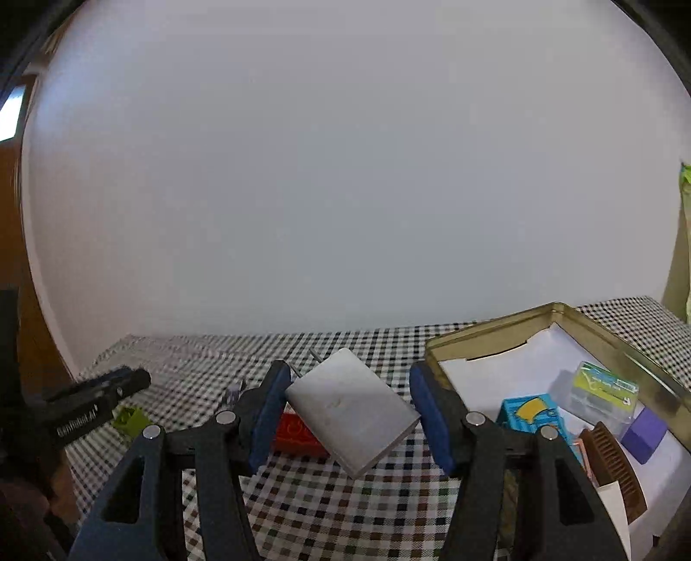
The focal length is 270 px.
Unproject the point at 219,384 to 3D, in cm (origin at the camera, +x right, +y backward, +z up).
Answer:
(-17.5, -31.8, -11.8)

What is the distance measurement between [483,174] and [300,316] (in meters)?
0.321

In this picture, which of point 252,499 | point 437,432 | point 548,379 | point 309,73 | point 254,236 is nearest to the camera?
point 437,432

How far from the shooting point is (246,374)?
0.335 m

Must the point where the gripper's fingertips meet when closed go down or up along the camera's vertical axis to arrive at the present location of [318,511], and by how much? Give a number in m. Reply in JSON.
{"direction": "down", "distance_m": 0.125}

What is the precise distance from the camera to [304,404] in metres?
0.101

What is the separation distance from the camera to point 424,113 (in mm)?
251

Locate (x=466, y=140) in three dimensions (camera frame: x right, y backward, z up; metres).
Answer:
(0.140, -0.255, 0.187)

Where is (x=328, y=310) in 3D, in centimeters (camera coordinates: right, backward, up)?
(-3.0, -38.4, -1.8)

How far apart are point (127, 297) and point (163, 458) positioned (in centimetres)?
60.6

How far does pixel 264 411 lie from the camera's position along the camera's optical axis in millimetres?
82

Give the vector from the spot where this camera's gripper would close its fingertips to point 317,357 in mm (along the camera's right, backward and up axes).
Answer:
(-44, -220, -43)

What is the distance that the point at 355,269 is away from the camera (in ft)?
1.146

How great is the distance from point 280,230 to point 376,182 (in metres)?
0.141

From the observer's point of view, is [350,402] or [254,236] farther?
[254,236]

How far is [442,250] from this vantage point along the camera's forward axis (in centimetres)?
32.0

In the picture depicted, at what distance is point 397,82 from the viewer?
0.781 ft

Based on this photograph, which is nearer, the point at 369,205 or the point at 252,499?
the point at 252,499

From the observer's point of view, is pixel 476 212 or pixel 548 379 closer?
pixel 548 379

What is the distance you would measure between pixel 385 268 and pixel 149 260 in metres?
0.430

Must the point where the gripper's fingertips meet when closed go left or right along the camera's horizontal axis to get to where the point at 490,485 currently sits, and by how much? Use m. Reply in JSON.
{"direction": "right", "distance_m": 0.033}

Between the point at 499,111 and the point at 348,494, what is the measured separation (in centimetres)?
42.7

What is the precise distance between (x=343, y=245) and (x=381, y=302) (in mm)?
93

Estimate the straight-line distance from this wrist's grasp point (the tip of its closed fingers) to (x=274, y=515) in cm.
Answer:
14.7

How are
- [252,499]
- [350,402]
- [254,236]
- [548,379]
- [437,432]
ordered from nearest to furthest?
[437,432] → [350,402] → [252,499] → [548,379] → [254,236]

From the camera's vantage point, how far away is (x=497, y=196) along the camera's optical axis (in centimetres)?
27.7

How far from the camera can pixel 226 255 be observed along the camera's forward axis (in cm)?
37.2
